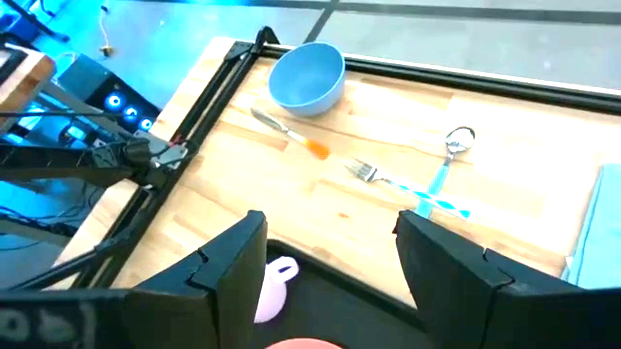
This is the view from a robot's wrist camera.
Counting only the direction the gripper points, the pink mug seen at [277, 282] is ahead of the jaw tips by 25.4 cm.
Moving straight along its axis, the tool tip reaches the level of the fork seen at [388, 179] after 36.7 cm.
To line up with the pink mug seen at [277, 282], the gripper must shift left.
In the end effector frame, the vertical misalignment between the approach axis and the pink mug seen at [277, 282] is 23.4 cm down.
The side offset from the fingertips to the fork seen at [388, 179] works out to 11.3 cm to the right.
